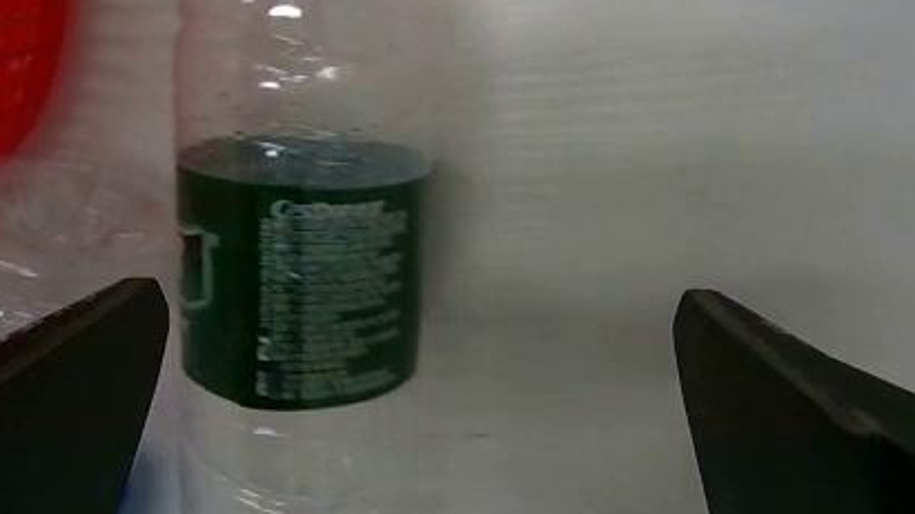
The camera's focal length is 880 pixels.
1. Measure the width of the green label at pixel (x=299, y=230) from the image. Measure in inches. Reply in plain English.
Somewhere near 2.2 inches.
